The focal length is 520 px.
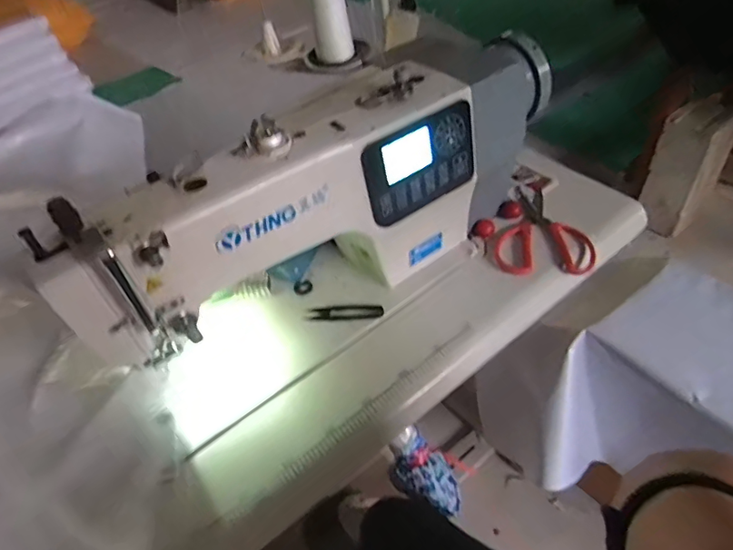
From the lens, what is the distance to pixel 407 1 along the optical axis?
2.833 ft

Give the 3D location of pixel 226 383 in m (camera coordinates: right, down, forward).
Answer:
(-0.175, 0.137, 0.666)

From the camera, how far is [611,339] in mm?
834

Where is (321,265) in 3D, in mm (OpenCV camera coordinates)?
(-61, -13, 726)

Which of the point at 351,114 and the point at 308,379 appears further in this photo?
the point at 308,379

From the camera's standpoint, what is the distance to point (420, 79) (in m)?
0.592

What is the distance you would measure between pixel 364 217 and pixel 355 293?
144 mm

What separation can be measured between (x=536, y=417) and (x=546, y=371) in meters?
0.095

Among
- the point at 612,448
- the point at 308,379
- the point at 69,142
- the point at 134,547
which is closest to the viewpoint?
the point at 134,547

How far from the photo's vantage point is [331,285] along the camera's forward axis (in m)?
0.708

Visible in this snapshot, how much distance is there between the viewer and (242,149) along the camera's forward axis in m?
0.517

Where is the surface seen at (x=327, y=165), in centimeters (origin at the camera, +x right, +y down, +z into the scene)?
(-3.8, -10.6, 51.5)

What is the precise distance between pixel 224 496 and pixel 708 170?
1.736 m

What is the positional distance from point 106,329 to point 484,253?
1.515 feet

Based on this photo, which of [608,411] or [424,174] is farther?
[608,411]

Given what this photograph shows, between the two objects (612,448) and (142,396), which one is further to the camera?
(612,448)

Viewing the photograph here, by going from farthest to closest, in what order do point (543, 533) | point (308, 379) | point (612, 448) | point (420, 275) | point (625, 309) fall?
point (543, 533), point (612, 448), point (625, 309), point (420, 275), point (308, 379)

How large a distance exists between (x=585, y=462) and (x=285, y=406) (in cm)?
73.5

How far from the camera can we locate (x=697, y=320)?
803 millimetres

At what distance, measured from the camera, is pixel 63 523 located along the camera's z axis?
487 mm

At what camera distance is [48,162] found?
1.337 m

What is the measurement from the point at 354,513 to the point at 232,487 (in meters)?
0.654

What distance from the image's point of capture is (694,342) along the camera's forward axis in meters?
0.783
